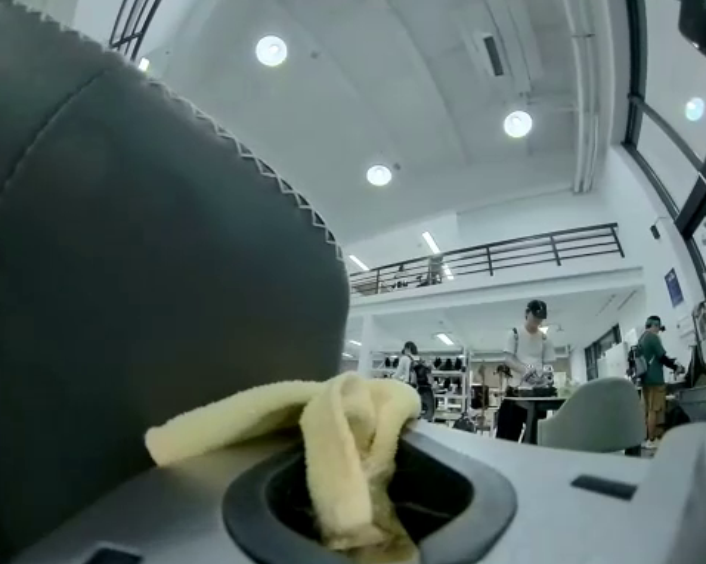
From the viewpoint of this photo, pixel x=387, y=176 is 4.8 meters away.
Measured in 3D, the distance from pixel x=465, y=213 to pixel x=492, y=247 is 1.4 meters.
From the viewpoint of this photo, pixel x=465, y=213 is 5.2 meters away.
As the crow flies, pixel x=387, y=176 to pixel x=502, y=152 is 3.0 meters.
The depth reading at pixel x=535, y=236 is 3.8 meters.
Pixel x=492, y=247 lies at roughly 4.3 meters from the camera.
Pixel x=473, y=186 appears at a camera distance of 5.1 meters.
